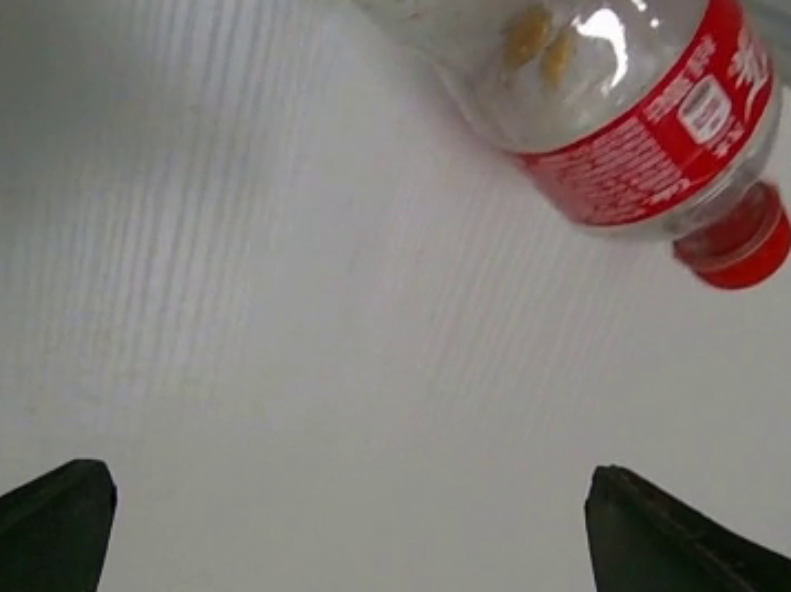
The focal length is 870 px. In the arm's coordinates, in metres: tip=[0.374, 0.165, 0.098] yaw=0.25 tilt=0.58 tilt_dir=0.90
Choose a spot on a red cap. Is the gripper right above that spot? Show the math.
Red cap: at (736, 252)
Where the gripper would land: (193, 276)
Gap right in the image ≈ 0.141 m
Gap up in the image ≈ -0.004 m
Image right, in the arm's axes = (cos(yaw), sin(yaw)) = (cos(0.25), sin(0.25)) = (0.969, 0.247)
Image up, in the arm's axes = (-sin(yaw), cos(yaw)) = (-0.247, 0.969)
Move = gap right × image right + gap up × image up = 0.141 × (0.969, 0.247) + (-0.004) × (-0.247, 0.969) = (0.138, 0.031) m
Goal = tip + move = (0.374, 0.165) + (0.138, 0.031) = (0.512, 0.196) m
Length of the move = √(0.138² + 0.031²) = 0.141 m
Lined up (within 0.02 m)? 0.141 ≥ 0.02, so no
